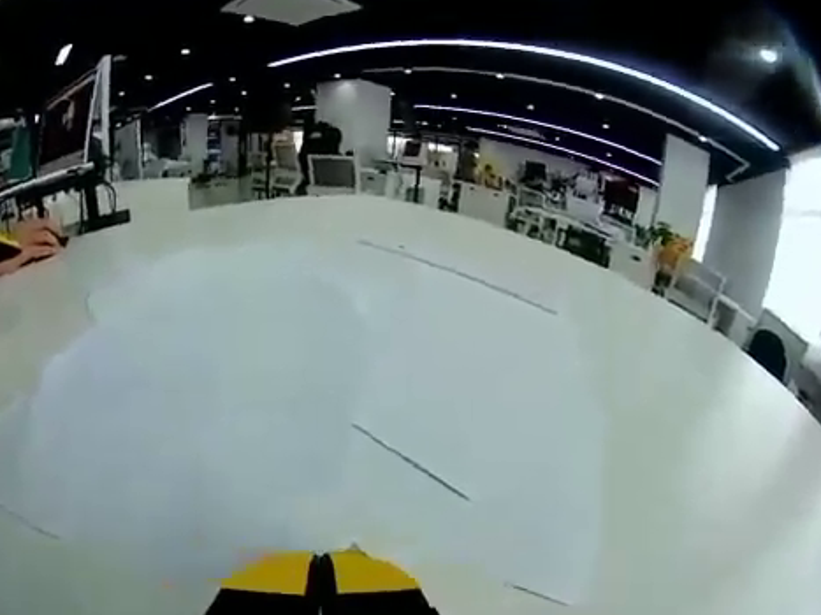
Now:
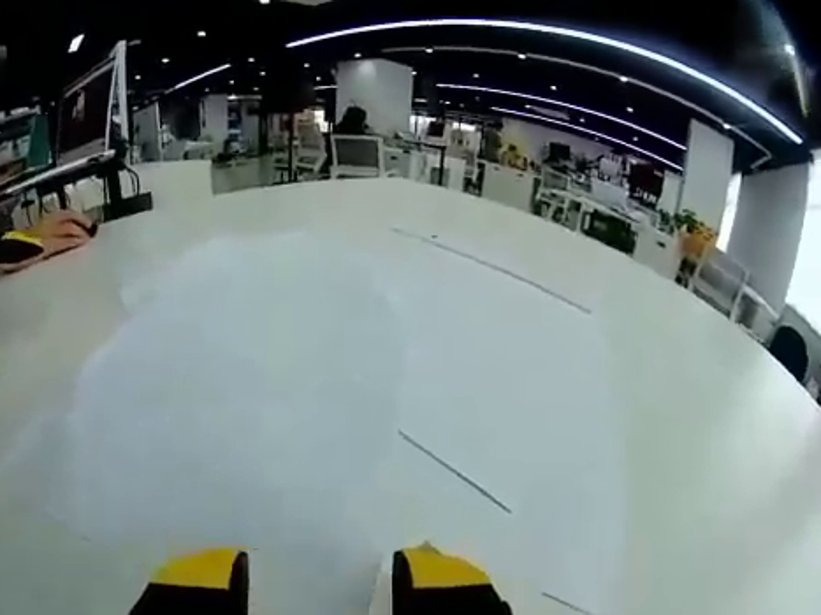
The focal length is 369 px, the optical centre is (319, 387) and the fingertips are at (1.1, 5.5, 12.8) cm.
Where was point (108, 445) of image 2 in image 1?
[66, 441]
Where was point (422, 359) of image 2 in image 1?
[386, 359]
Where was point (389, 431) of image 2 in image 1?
[349, 429]
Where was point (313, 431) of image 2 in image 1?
[271, 428]
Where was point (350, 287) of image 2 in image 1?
[316, 293]
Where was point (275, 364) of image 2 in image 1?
[236, 363]
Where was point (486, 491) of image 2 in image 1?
[449, 485]
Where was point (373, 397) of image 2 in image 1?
[334, 397]
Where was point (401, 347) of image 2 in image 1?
[365, 348]
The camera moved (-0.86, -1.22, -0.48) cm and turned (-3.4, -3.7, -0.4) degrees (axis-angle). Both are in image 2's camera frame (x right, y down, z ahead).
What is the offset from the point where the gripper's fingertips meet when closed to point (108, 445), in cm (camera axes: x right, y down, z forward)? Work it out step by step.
Match in image 1: (66, 441)
Lens distortion: too large to triangulate
Estimated depth ≈ 17.2 cm
Right of the camera ≈ -11.3 cm
Down from the camera ≈ 3.1 cm
Offset = (right, down, depth) - fingertips = (-11.3, 3.1, 17.2) - (1.1, 5.5, 12.8) = (-12.4, -2.4, 4.4) cm
Between the fingers? no
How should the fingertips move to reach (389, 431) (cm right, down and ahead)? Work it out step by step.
Match in image 1: (349, 429)
Lens distortion: small
With the camera's turn undone = (349, 429) rotated by (3.4, 3.7, 0.4) degrees = (373, 407)
Disparity in y = 407 - 431 = -24 px
Pixels from centre = 407 - 387 = 20 px
Depth = (focal length · move down - pixels from centre · move ahead) / disparity = (369 · (-1.22) - 20 · (-0.48)) / (-24) = (-450.18 - (-9.6)) / (-24) = -440.58 / (-24) = 18.4 cm
Right of the camera = (x - centre x) · depth / focal length = (389 - 319) · 18.4 / 369 = 3.5 cm
Down from the camera = (y - centre y) · depth / focal length = (431 - 387) · 18.4 / 369 = 2.2 cm
Offset = (right, down, depth) - fingertips = (3.5, 2.2, 18.4) - (1.1, 5.5, 12.8) = (2.4, -3.3, 5.6) cm
Between the fingers? no
